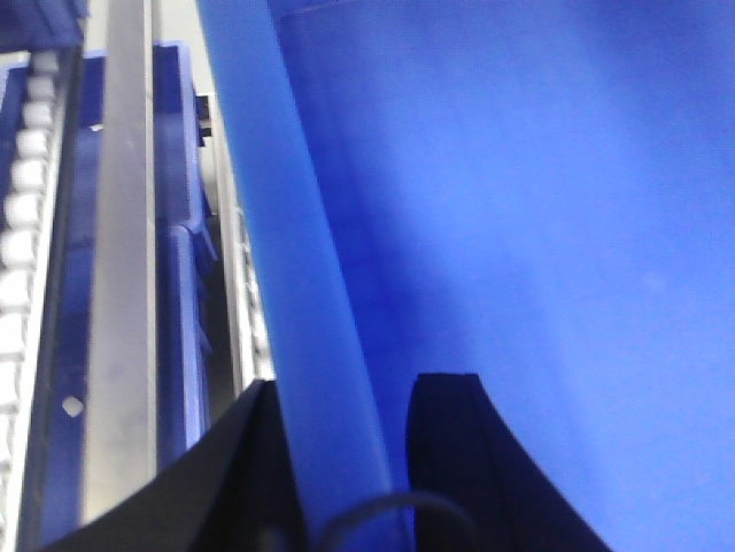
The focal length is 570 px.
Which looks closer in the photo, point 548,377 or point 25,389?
point 548,377

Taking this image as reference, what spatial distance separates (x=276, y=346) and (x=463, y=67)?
23.8 centimetres

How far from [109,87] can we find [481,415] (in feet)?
1.45

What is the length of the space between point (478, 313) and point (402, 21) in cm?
16.1

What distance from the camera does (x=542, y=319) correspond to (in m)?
0.26

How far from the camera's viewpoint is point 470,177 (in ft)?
0.91

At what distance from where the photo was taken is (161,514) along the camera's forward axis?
68mm

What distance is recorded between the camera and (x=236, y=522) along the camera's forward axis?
75mm

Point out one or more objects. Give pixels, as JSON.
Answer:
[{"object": "thin dark cable", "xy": [396, 501]}]

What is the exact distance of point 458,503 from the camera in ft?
0.23

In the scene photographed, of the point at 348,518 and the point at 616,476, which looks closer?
the point at 348,518

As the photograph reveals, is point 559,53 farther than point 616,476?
Yes

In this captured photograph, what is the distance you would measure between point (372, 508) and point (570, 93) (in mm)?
266

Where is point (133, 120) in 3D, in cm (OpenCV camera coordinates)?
(-16.6, -9.8, 43.0)

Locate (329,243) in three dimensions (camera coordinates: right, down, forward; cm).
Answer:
(-0.5, -0.1, 11.3)

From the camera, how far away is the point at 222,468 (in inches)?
3.08

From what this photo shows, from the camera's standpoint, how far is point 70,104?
0.50 metres

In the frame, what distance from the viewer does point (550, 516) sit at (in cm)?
6.9
